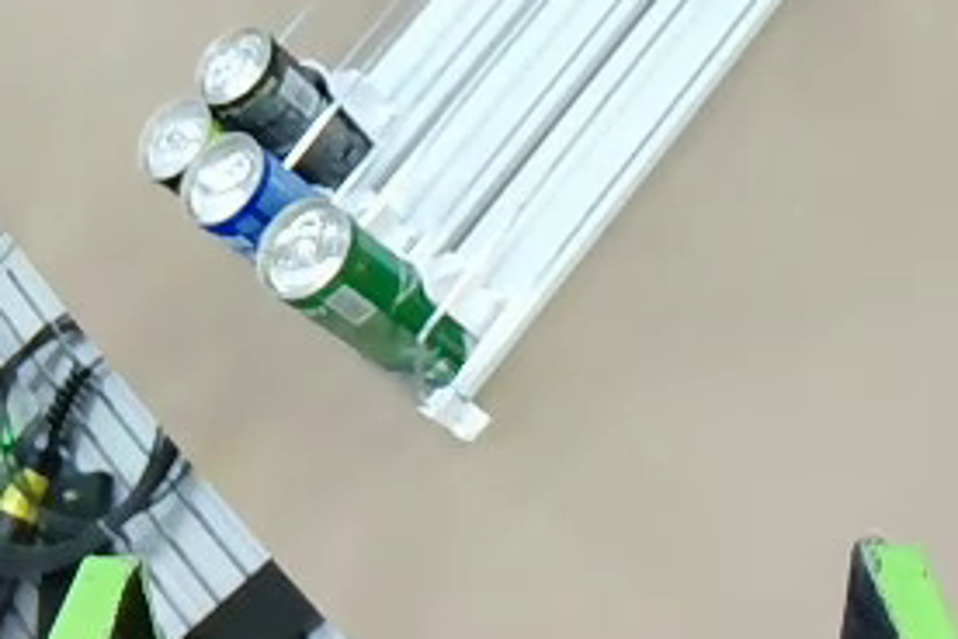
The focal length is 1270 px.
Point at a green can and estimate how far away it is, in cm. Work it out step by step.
Pixel: (324, 262)
Edge pixels: (337, 331), (397, 259)
Size in pixels = √((397 − 337)² + (331 − 259)²) = 94 px
Real size ≈ 4.5 cm
Distance from the camera = focal length × real size / size in pixels = 1270 × 4.5 / 94 = 60.8 cm
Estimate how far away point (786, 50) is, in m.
0.689
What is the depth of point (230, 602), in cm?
84.5
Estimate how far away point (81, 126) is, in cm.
93.5
